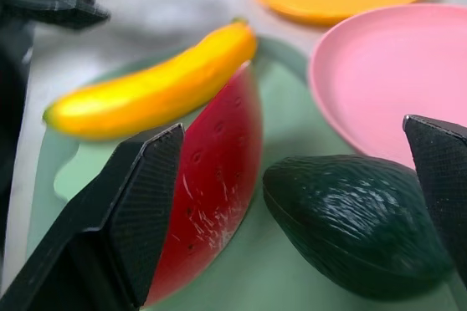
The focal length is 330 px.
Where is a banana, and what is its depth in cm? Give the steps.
Pixel: (130, 104)
Endpoints: (62, 132), (255, 48)
Apparent size = √((255 - 62)² + (132 - 48)²) = 210 px
Real size ≈ 14.6 cm
Depth = focal length × real size / apparent size = 330 × 14.6 / 210 = 22.9 cm
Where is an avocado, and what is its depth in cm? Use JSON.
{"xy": [352, 212], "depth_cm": 12.4}
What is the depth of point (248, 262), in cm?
16.3
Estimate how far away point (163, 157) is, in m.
0.083
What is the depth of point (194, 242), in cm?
14.3
